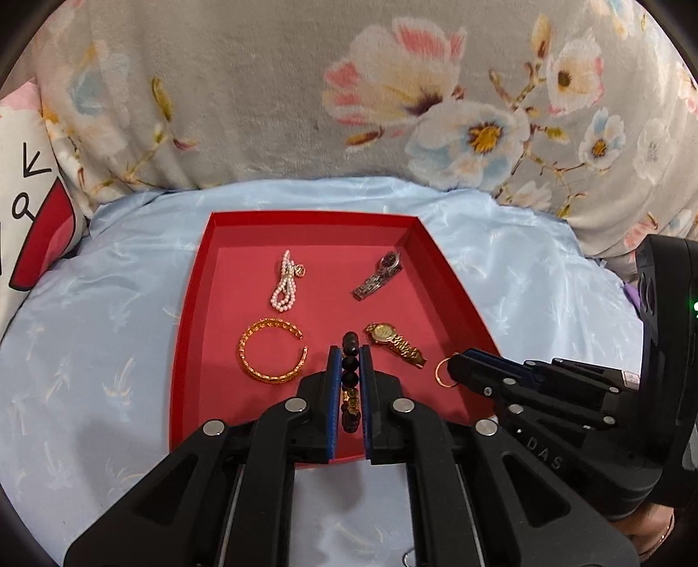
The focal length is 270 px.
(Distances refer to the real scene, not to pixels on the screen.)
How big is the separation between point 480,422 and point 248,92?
379 mm

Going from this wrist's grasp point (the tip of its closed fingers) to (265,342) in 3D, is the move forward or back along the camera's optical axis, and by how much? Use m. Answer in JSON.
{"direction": "forward", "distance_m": 0.087}

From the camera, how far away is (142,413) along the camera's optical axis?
0.145 m

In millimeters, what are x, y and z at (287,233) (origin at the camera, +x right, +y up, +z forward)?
(-70, 56, 296)

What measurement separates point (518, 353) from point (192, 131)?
49.8cm

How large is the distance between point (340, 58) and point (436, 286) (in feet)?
0.975

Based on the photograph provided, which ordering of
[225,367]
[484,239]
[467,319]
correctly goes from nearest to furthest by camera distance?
[225,367]
[467,319]
[484,239]

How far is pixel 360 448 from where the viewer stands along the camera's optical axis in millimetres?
169

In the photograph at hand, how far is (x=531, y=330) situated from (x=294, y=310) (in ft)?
0.926

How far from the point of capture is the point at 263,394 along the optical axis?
0.186 meters

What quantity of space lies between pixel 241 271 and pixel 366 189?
0.743ft

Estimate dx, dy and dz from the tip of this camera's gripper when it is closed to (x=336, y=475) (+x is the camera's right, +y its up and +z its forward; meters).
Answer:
(-0.009, -0.099, 0.021)

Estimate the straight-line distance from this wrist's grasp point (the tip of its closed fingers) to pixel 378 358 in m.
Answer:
0.107

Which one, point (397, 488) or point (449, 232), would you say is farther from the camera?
point (449, 232)

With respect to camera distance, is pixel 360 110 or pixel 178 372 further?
pixel 360 110

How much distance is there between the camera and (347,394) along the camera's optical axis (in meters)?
0.116

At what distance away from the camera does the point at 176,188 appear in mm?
339

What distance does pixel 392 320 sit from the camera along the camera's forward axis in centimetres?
26.1

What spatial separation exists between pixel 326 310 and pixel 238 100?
0.936 feet

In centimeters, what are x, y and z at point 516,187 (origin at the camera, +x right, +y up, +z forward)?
(34.3, 19.5, 44.6)

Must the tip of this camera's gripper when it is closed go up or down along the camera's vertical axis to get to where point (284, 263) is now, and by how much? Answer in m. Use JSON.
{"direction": "up", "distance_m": 0.054}

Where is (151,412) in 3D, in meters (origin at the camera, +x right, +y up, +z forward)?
(-0.154, -0.101, 0.149)

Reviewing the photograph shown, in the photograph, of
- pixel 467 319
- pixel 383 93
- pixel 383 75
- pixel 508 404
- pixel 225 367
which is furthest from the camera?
pixel 383 93

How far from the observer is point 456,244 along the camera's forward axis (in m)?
0.350

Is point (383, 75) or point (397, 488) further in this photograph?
point (383, 75)

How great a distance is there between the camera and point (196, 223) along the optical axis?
292 mm

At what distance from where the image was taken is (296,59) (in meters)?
0.234
